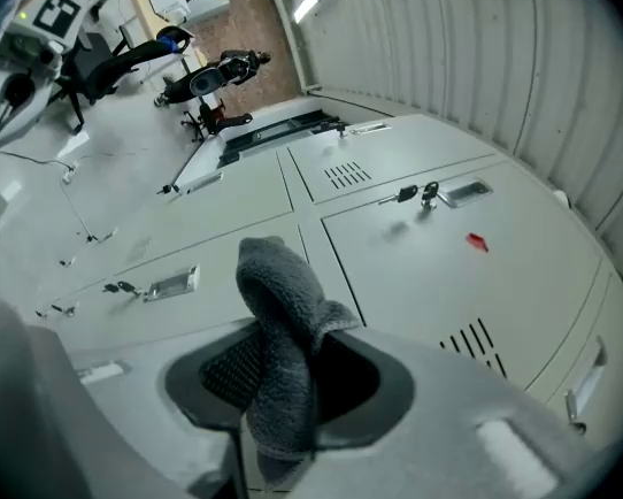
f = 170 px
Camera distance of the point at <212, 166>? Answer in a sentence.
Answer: Relative to the camera, the point at <212, 166> sits at a depth of 228.3 cm.
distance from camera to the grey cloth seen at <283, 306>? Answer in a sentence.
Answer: Relative to the camera, the grey cloth seen at <283, 306> sits at a depth of 8.9 cm.
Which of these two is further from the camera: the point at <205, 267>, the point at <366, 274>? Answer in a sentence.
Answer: Between the point at <205, 267> and the point at <366, 274>, the greater distance from the camera belongs to the point at <205, 267>.
